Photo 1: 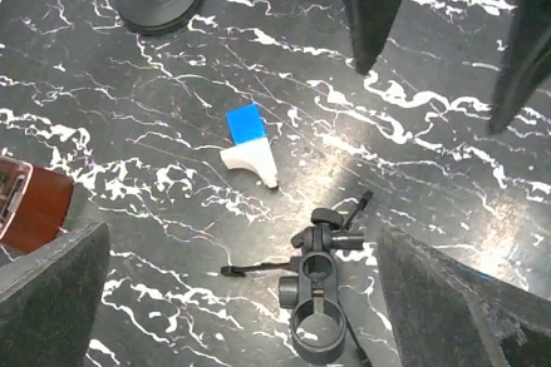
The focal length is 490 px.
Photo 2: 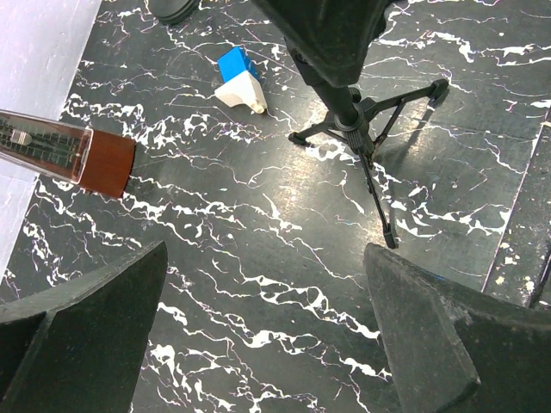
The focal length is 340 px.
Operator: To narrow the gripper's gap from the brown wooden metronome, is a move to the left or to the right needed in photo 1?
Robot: left
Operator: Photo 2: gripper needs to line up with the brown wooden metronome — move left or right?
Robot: left
